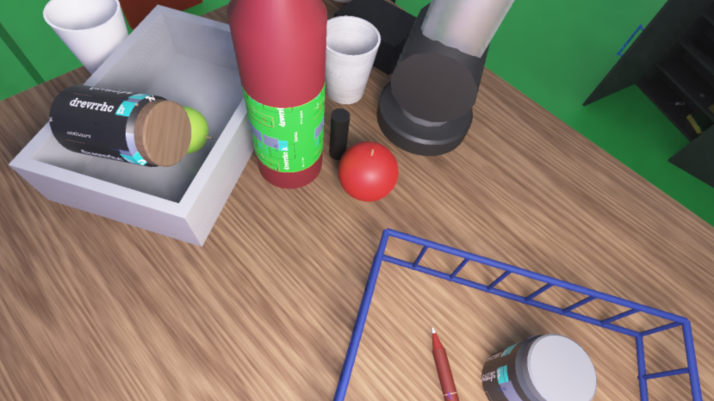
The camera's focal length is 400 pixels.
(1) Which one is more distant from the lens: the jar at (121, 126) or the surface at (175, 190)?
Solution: the surface at (175, 190)
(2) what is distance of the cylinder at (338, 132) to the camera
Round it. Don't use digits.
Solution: fifty-one centimetres
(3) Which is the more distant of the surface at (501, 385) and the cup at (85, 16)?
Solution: the cup at (85, 16)
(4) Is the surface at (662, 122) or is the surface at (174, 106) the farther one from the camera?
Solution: the surface at (662, 122)
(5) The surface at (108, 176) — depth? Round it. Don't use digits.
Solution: fifty-two centimetres
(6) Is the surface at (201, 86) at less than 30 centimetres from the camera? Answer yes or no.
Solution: no
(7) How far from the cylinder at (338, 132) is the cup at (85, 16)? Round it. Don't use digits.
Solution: forty centimetres
